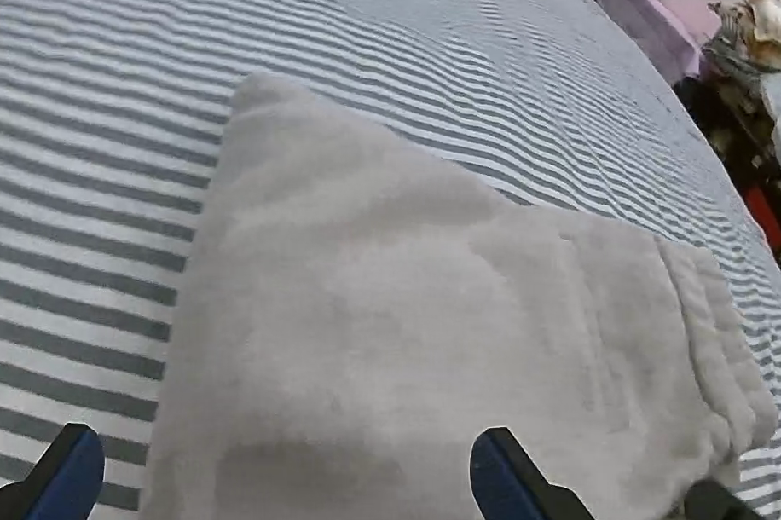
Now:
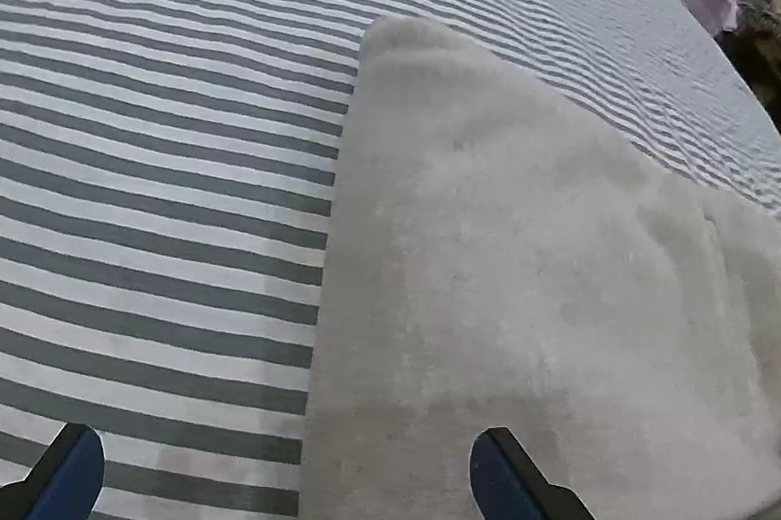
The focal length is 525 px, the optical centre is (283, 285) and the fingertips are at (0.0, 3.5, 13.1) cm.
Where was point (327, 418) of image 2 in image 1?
[166, 465]
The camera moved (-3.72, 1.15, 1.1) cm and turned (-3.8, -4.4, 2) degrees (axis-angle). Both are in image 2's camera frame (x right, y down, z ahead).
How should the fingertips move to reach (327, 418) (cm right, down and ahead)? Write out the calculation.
Same point in image 1: (166, 465)
Lens distortion: too large to triangulate
Estimated depth ≈ 15.1 cm
Right of the camera = (x - centre x) * depth / focal length = (327 - 283) * 15.1 / 525 = 1.3 cm
Down from the camera = (y - centre y) * depth / focal length = (418 - 285) * 15.1 / 525 = 3.8 cm
Offset = (right, down, depth) - fingertips = (1.3, 3.8, 15.1) - (0.0, 3.5, 13.1) = (1.3, 0.3, 2.0) cm
Between the fingers? no
